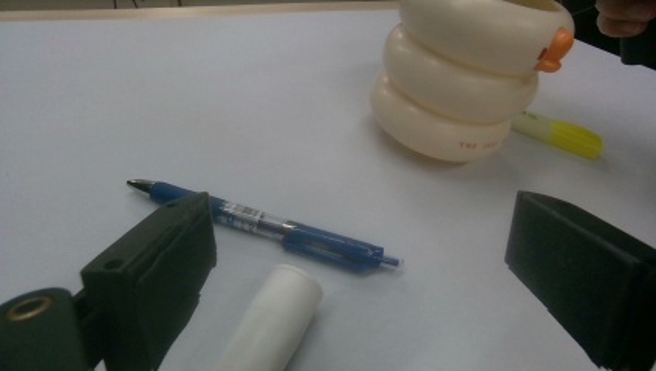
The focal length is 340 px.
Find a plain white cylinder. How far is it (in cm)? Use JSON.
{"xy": [276, 320], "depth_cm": 12.3}
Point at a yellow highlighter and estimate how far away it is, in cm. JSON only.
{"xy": [559, 135], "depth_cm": 28.0}
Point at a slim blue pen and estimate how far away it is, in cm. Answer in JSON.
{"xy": [266, 226], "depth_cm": 17.1}
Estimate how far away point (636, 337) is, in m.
0.062
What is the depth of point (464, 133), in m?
0.215
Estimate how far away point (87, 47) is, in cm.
29.3
